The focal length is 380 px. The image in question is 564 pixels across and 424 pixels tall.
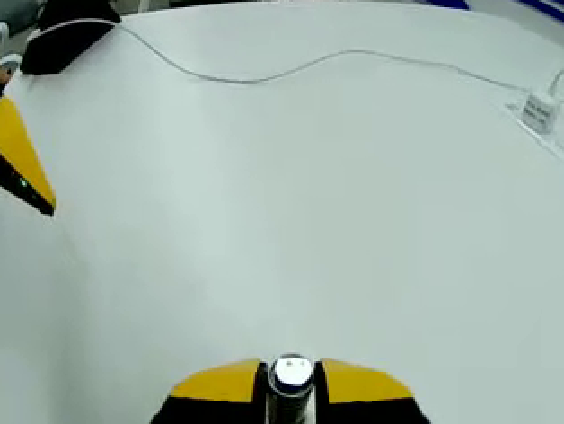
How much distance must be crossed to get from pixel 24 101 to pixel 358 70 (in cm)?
38.8

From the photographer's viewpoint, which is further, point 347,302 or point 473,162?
point 473,162

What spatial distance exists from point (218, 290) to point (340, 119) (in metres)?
0.200

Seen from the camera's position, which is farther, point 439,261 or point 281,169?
point 281,169

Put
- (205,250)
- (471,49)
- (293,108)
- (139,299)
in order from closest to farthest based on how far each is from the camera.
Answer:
1. (139,299)
2. (205,250)
3. (293,108)
4. (471,49)

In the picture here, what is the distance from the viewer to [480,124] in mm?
344

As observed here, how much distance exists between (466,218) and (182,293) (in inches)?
7.51

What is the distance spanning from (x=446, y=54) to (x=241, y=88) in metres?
0.334

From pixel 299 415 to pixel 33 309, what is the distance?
150mm

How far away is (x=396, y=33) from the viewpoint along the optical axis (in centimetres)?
54.8

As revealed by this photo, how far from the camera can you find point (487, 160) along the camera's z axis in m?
0.296

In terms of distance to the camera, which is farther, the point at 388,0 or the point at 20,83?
the point at 388,0

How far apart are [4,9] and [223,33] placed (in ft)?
6.652

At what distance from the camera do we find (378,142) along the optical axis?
30.3 cm

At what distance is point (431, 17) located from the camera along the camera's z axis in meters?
0.671

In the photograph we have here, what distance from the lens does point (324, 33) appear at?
0.511 m

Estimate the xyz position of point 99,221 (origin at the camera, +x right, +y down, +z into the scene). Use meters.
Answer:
(-0.116, 0.008, 0.223)

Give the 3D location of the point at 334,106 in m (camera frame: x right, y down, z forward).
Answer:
(0.050, -0.098, 0.344)

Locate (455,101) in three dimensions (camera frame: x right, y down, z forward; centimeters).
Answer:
(19.2, -12.0, 37.7)

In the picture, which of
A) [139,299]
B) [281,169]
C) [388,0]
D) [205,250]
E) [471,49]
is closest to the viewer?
[139,299]

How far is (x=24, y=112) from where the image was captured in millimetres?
322

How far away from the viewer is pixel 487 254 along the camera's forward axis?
22.0 cm

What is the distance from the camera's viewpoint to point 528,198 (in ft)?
0.861
